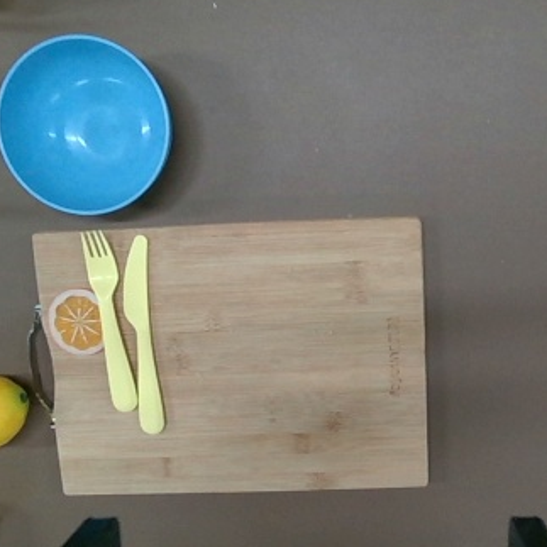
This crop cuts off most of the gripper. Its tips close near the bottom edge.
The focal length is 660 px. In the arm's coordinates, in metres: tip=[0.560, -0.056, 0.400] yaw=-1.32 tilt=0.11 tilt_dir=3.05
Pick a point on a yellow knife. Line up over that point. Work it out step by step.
Yellow knife: at (136, 283)
Where the gripper would land: (361, 270)
Gap right in the image ≈ -0.190 m
Gap up in the image ≈ -0.008 m
Image right, in the arm's axes = (cos(yaw), sin(yaw)) = (cos(-1.32), sin(-1.32)) = (0.248, -0.969)
Image up, in the arm's axes = (-sin(yaw), cos(yaw)) = (0.969, 0.248)
Move = gap right * image right + gap up * image up = -0.190 * (0.248, -0.969) + (-0.008) * (0.969, 0.248) = (-0.055, 0.182) m
Goal = tip + move = (0.560, -0.056) + (-0.055, 0.182) = (0.505, 0.126) m
Distance to move = sqrt((-0.055)^2 + 0.182^2) = 0.190 m
Lined up to begin with (within 0.02 m)? 0.190 >= 0.02, so no
